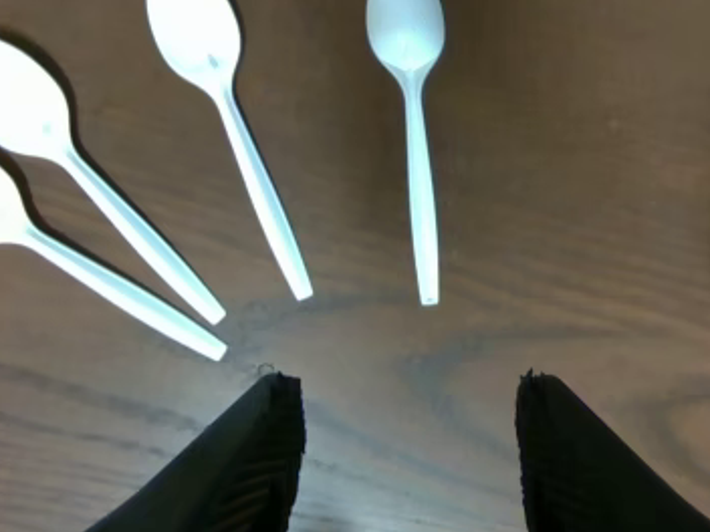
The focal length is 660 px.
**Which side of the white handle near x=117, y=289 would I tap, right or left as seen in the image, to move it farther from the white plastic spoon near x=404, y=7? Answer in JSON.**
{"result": "right"}

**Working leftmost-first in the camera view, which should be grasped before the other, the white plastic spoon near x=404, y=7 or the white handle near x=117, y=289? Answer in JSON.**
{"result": "the white handle"}

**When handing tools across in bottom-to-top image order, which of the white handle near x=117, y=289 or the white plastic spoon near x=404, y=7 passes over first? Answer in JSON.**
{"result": "the white handle"}

